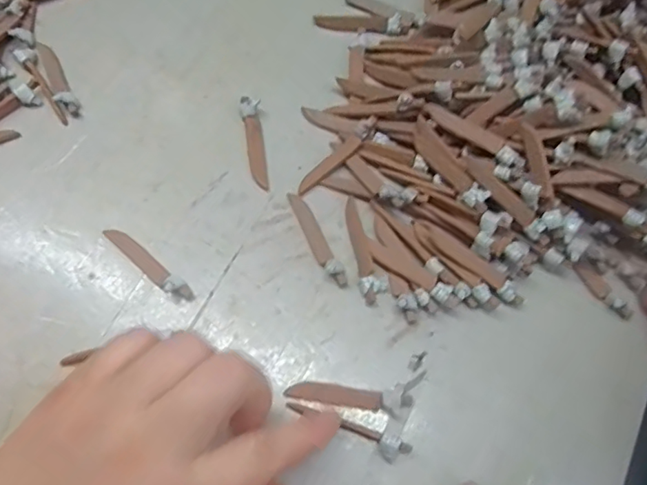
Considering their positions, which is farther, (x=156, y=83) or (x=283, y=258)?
(x=156, y=83)

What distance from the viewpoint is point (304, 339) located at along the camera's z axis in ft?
0.891

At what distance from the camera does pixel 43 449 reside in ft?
0.609

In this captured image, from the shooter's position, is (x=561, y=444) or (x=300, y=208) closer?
(x=561, y=444)

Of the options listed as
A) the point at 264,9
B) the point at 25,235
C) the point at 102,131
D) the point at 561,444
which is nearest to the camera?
the point at 561,444

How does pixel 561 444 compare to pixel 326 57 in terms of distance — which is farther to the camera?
pixel 326 57

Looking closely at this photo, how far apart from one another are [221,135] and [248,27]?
0.080 meters

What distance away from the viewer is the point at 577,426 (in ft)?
0.853

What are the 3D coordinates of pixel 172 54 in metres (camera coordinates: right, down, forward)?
(-0.093, -0.116, 0.334)

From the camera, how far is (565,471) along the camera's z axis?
9.84 inches

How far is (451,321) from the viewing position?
27.6 cm

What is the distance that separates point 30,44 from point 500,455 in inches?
13.64

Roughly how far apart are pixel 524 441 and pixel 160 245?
0.204 metres

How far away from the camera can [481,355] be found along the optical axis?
270mm

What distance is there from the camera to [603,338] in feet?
0.908

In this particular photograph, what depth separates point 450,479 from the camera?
0.812 ft

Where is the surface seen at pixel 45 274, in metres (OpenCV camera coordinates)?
(-0.142, 0.016, 0.277)

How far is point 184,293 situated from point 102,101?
13.2 centimetres

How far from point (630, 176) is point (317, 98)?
172mm

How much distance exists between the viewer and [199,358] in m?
0.201

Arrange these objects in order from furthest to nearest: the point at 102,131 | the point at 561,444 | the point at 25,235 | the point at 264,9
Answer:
the point at 264,9, the point at 102,131, the point at 25,235, the point at 561,444

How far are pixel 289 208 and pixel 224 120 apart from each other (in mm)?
67

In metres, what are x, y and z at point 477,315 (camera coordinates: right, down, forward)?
(0.078, 0.037, 0.277)
